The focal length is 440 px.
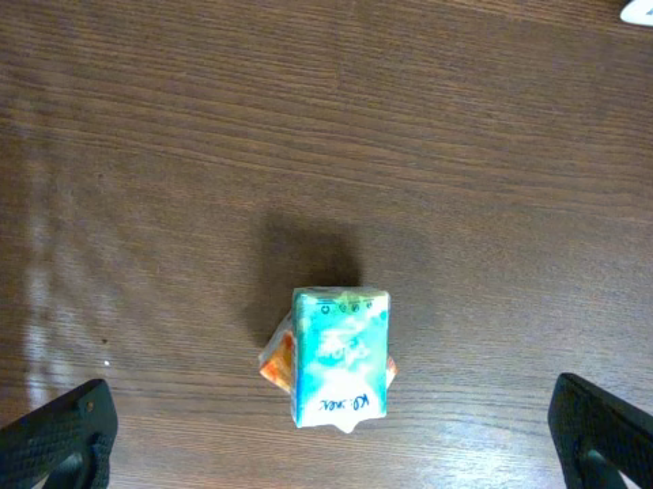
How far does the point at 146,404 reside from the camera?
300 mm

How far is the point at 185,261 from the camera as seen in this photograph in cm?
27.7

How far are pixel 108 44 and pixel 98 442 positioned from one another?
23.1 cm

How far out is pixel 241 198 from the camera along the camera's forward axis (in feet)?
0.882

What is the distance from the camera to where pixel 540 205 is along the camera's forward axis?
0.274 m

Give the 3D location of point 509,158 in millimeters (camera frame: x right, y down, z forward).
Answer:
(112, -53, 267)

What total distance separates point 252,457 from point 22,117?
0.857 ft

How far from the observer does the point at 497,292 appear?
0.944ft

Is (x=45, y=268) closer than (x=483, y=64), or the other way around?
(x=483, y=64)

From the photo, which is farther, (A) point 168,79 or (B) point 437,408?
(B) point 437,408

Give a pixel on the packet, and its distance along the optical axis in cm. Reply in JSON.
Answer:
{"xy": [338, 356], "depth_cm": 23.9}

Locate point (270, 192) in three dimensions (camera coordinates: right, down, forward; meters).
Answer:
(-0.034, -0.032, 0.268)

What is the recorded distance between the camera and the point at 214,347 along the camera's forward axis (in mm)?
291

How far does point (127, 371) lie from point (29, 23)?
8.43 inches

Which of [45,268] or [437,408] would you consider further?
[437,408]

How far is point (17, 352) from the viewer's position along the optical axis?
288 mm

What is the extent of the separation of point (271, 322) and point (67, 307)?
0.130m

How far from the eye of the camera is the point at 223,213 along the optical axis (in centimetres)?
27.1
